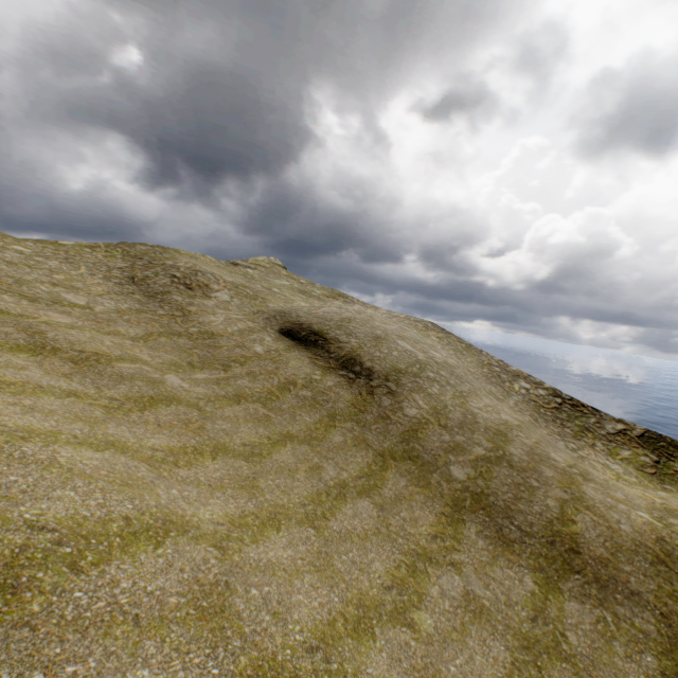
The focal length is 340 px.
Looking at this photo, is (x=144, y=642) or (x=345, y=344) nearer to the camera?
(x=144, y=642)

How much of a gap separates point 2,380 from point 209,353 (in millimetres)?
9144

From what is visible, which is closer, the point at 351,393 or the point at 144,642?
the point at 144,642

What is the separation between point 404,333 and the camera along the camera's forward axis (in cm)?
2845

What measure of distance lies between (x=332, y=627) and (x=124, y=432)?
7043mm

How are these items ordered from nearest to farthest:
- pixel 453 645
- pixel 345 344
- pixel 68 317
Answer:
pixel 453 645, pixel 68 317, pixel 345 344

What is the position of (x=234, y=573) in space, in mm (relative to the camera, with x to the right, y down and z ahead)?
(-1945, 4375, 6320)

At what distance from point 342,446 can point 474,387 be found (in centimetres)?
1385

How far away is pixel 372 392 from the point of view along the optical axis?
17797mm

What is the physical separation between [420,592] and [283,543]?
3.85 meters

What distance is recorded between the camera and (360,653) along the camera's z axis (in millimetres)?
6453

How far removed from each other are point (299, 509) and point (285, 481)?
1.20 metres

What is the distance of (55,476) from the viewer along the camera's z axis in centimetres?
603

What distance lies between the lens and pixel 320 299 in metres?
43.3

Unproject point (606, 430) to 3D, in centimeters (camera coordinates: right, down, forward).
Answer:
(2419, 829, 3066)

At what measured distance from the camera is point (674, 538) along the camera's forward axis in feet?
39.5

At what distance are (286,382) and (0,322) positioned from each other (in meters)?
11.1

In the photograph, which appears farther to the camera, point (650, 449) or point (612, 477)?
point (650, 449)

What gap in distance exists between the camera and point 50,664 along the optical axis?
3.79 m

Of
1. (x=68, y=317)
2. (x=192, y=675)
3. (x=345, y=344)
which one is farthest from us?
(x=345, y=344)

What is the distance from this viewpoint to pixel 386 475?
42.9 feet

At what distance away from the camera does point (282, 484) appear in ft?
34.7

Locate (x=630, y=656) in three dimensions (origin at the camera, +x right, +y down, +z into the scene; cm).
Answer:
(761, 828, 884)
